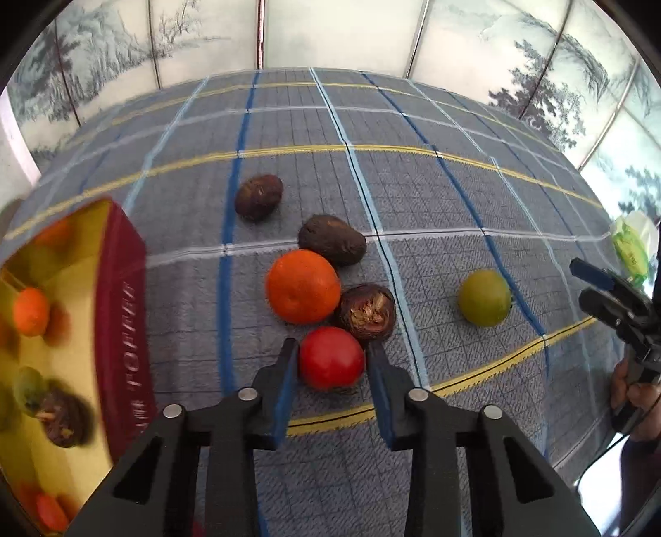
Estimate the distance from the camera to the spot at (357, 435). around 11.2 centimetres
Estimate the distance from the camera to the spot at (298, 332). around 13.5 centimetres
Estimate the distance from the camera to the spot at (193, 182). around 18.2 centimetres
